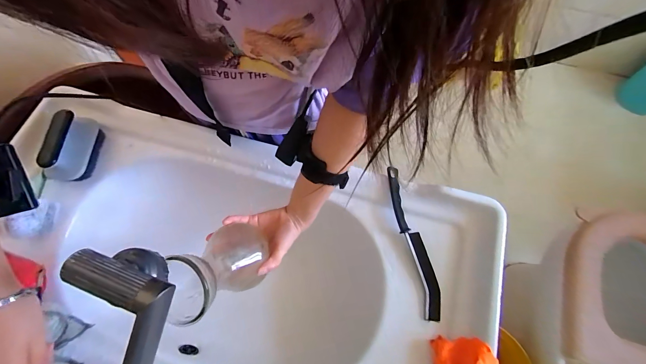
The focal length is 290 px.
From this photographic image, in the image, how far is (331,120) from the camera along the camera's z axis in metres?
0.346

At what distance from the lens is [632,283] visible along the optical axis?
87.6 cm

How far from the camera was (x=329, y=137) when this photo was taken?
13.85 inches

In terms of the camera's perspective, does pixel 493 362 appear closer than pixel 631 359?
Yes

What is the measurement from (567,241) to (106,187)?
3.721 feet

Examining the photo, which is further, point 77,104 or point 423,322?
point 77,104

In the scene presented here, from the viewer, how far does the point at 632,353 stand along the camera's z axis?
69.1 centimetres

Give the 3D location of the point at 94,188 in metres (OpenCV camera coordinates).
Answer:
(-0.393, 0.011, 0.500)

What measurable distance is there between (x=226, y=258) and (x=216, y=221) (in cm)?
19.6

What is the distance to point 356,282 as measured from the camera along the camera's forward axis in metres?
0.452

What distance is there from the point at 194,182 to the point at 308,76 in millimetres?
399

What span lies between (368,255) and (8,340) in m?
0.406

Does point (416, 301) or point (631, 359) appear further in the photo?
point (631, 359)

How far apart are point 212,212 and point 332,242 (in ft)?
0.799

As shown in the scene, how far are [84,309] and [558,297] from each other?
1.085 meters

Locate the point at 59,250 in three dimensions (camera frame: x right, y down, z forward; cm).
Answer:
(-41.3, 10.8, 45.5)

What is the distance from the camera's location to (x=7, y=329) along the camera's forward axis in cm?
26.7

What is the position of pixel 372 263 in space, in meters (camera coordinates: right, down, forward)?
(0.076, 0.126, 0.447)

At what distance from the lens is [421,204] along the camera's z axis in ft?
1.540

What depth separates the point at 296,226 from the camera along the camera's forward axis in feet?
1.420

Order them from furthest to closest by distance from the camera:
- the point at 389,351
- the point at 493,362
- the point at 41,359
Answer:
the point at 389,351 → the point at 493,362 → the point at 41,359

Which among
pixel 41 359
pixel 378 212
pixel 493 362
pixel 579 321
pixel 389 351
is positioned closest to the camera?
pixel 41 359

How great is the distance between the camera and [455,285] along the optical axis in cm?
43.0
